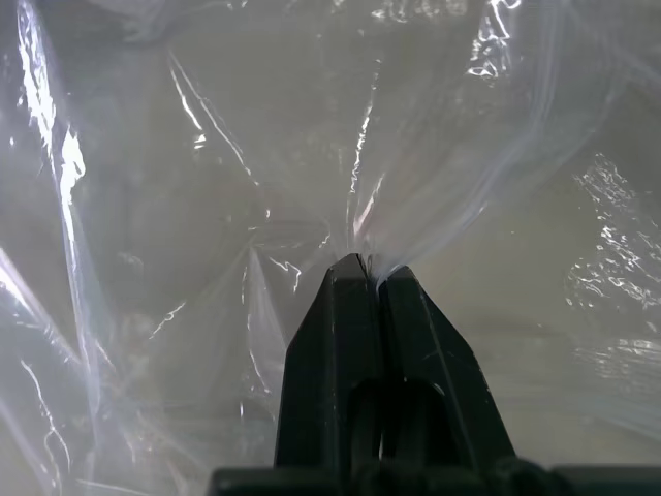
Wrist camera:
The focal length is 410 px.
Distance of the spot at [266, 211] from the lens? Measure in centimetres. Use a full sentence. Relative to the camera, the spot at [266, 211] sits at a depth of 12 cm.
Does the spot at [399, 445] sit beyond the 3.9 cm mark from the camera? yes
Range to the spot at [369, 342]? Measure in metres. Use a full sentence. From where the picture was taken, the spot at [369, 342] is about 0.06 m away.
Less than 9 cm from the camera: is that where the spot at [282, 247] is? no
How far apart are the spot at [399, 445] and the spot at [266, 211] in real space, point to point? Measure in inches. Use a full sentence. distance from the spot at [399, 445] to the spot at [266, 211] is roughly 3 in
